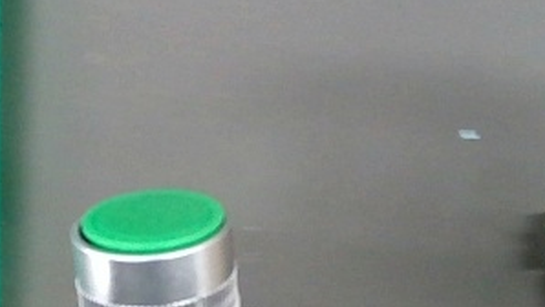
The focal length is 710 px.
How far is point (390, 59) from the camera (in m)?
0.372
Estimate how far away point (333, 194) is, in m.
0.405
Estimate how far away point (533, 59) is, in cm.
36.5
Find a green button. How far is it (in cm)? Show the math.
Position in the image: (139, 223)
Opposite edges: (81, 222), (224, 222)
Size in the image = 224 - 81 = 143 px
Actual size ≈ 2.4 cm
Distance = focal length * actual size / size in the image = 710 * 2.4 / 143 = 11.9 cm
